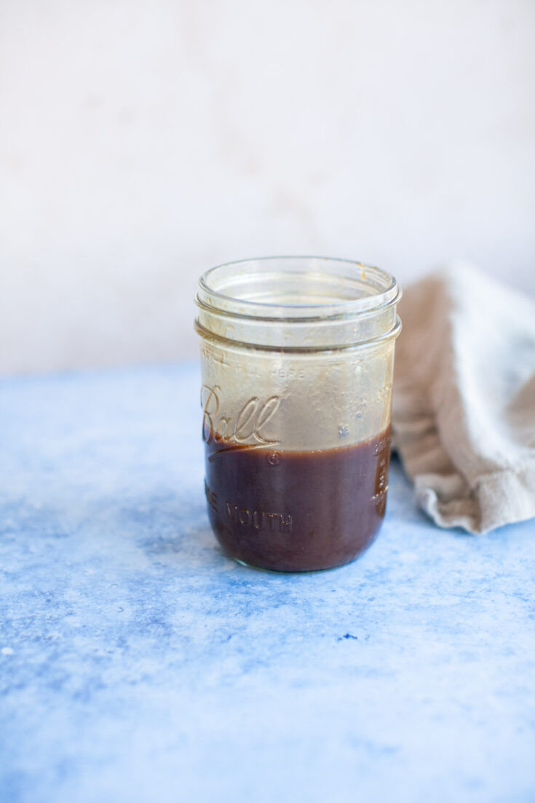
The real-world length of the ball mason jar at pixel (x=296, y=406) comes to approximately 0.128 m.
Measured across, the ball mason jar at pixel (x=296, y=406) comes to 0.077 m.
Judging from the image, the dark brown liquid is about 0.073 m long.
